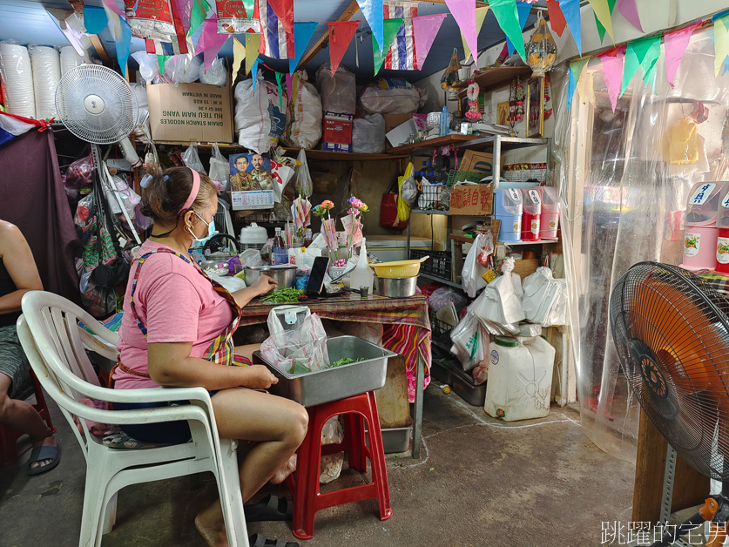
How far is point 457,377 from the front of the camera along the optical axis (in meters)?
3.34

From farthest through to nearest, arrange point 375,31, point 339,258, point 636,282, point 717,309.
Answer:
point 339,258 → point 375,31 → point 636,282 → point 717,309

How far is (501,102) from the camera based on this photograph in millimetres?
3490

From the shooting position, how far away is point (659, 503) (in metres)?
1.88

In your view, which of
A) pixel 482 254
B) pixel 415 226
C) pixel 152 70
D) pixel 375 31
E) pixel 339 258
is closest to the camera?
pixel 375 31

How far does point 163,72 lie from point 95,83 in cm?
65

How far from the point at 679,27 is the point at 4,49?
14.6ft

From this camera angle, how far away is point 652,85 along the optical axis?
7.89 feet

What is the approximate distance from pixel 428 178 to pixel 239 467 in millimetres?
2926

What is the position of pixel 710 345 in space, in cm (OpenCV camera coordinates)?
(89, 19, 116)

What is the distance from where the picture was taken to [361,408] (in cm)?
192

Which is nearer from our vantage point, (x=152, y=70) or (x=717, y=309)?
(x=717, y=309)

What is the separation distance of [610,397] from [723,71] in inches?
70.4

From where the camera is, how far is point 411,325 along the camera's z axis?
237 centimetres

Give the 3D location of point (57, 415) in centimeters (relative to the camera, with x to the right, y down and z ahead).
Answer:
(-209, 96, 306)

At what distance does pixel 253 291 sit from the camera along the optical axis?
2.17 m

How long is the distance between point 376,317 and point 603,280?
1.50 m

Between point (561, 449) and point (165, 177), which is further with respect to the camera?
point (561, 449)

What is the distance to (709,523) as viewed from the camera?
1.47 meters

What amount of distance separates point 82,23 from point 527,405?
3.74 m

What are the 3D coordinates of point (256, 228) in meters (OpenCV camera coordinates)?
(-0.79, -0.33, 3.31)

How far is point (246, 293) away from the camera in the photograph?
84.0 inches

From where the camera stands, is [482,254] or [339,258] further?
[482,254]
